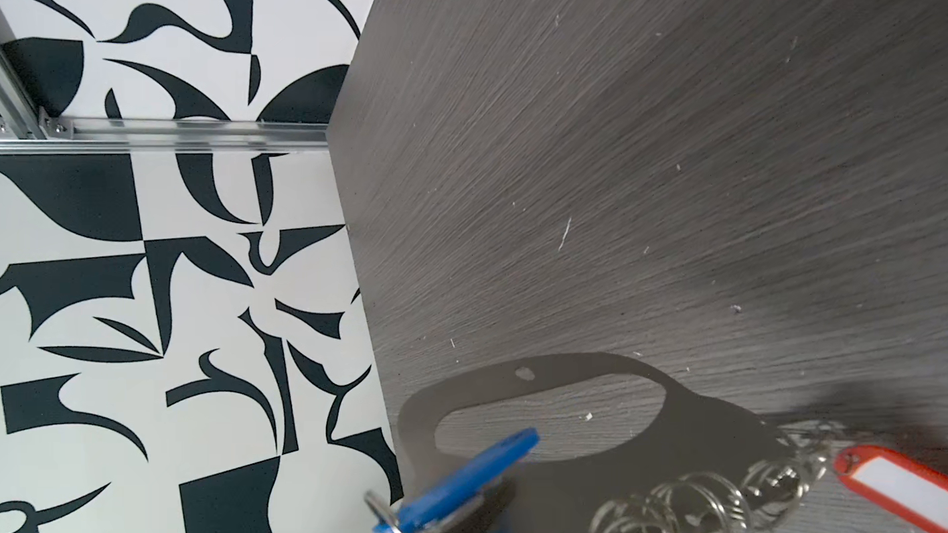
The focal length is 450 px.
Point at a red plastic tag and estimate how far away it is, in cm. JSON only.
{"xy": [898, 483], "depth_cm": 16.2}
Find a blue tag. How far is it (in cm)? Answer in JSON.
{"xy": [460, 486], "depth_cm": 10.1}
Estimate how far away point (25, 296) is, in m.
0.587
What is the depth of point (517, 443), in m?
0.117
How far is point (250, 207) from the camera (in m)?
0.727
